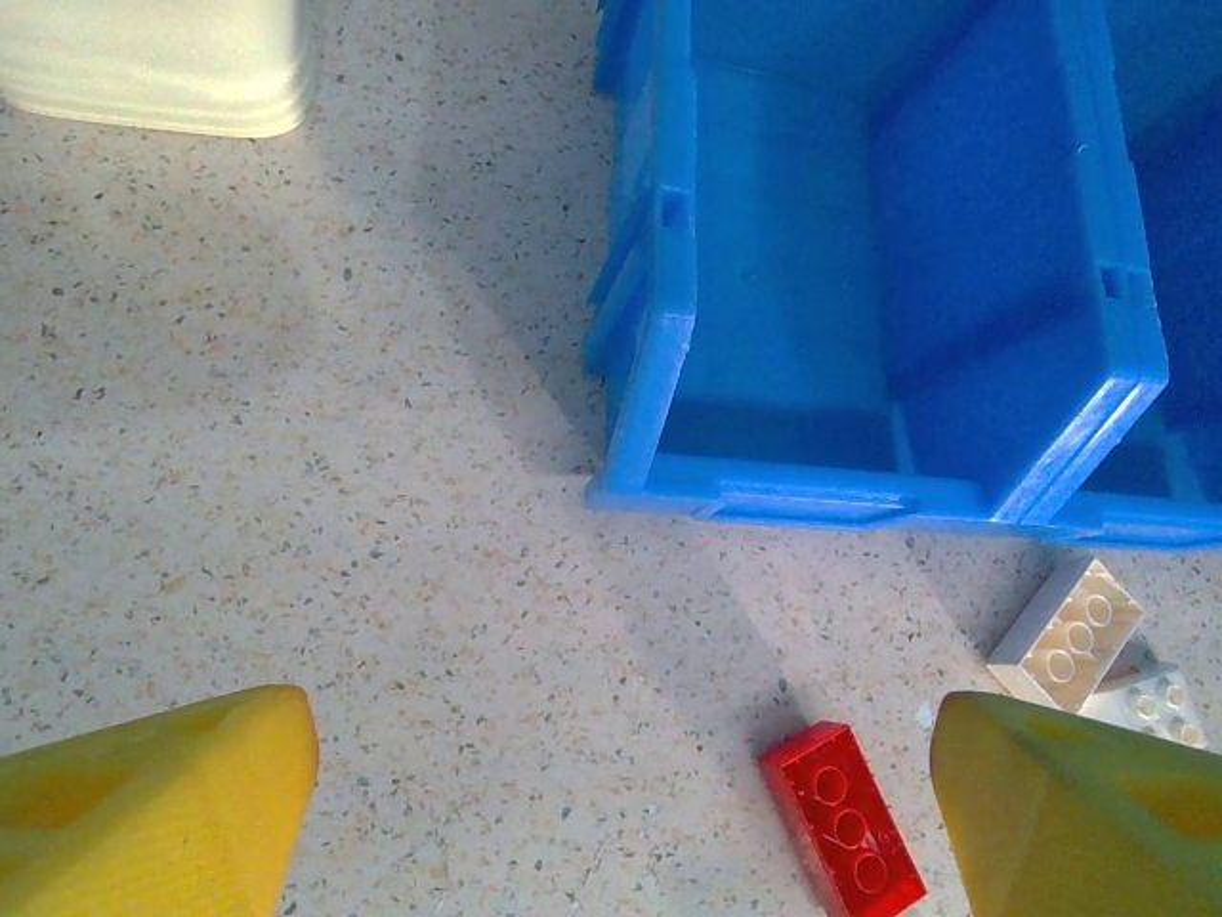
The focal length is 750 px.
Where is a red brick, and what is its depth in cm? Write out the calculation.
Location: (842, 820)
Endpoints: (797, 847), (887, 805)
Size in the image = √((887 - 797)² + (847 - 805)²) = 99 px
Real size ≈ 3.5 cm
Depth = focal length · real size / size in the image = 750 · 3.5 / 99 = 26.5 cm
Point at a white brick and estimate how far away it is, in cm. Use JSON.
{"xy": [1068, 633], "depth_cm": 30.0}
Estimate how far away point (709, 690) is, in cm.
28.2
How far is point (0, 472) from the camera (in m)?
0.24
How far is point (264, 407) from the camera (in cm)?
26.9
